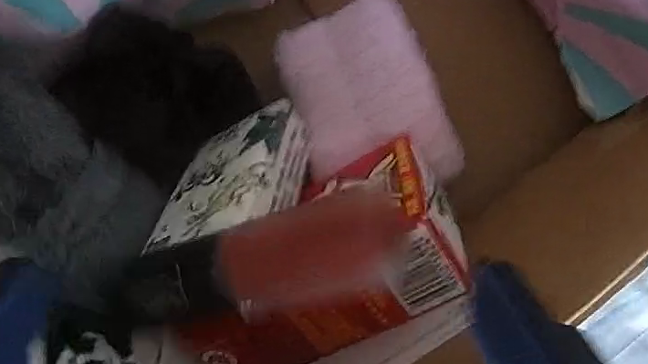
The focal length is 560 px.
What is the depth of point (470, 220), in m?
0.195
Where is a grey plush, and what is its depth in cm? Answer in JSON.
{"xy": [33, 158], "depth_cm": 17.8}
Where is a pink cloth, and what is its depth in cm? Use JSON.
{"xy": [361, 76], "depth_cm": 19.4}
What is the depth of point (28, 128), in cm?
18.1
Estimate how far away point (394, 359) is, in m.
0.135
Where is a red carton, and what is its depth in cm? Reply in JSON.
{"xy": [398, 222], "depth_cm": 13.9}
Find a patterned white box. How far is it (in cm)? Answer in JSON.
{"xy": [243, 176], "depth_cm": 17.2}
